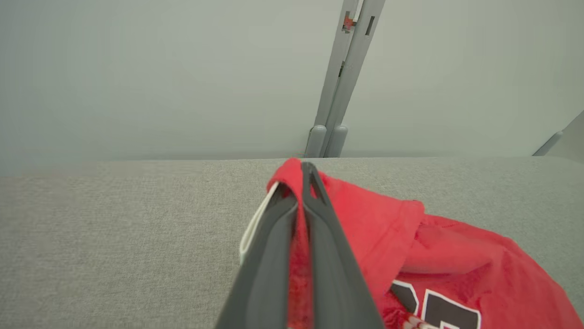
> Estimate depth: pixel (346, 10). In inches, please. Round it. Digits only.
16
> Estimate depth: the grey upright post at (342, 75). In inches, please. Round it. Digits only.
20
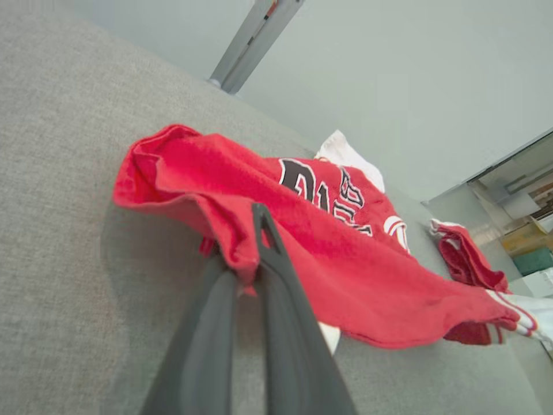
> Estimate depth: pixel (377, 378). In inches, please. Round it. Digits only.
9
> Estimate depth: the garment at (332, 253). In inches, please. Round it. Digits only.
8
